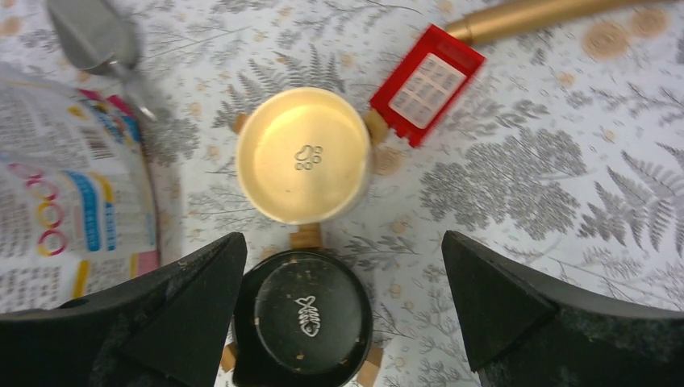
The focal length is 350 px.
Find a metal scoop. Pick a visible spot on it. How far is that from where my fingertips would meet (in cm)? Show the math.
Where the fingertips would meet: pixel (343, 240), depth ≈ 14.9 cm
Metal scoop: pixel (96, 35), depth ≈ 43.2 cm
Forward = object depth - fingertip depth = 43.2 - 14.9 = 28.3 cm
Right of the fingertips ≈ -31.1 cm
Down from the fingertips ≈ -22.1 cm
Total distance = √(forward² + right² + down²) = √(28.3² + (-31.1)² + (-22.1)²) = 47.5 cm
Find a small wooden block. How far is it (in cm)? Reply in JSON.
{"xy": [369, 371], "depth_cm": 29.6}
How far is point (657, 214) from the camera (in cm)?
31.0
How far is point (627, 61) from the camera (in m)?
0.33
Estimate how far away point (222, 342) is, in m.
0.12
